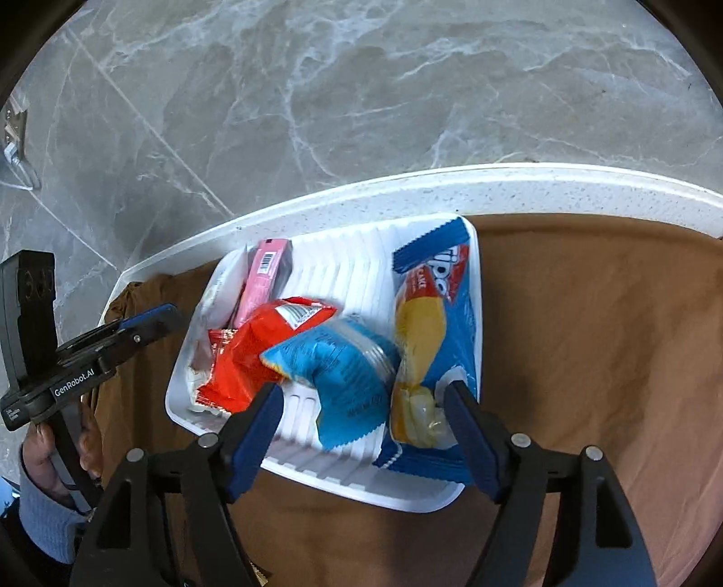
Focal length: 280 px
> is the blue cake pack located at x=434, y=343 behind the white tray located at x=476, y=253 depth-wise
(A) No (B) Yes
A
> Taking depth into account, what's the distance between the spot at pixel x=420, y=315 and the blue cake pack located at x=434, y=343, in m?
0.017 meters.
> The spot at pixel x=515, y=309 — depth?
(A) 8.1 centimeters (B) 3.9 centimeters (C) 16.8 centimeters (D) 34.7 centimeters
C
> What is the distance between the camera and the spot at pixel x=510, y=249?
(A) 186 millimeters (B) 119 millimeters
A
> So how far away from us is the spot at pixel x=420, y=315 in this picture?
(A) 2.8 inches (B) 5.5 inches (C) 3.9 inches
B
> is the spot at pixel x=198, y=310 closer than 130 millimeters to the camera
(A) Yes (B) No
B
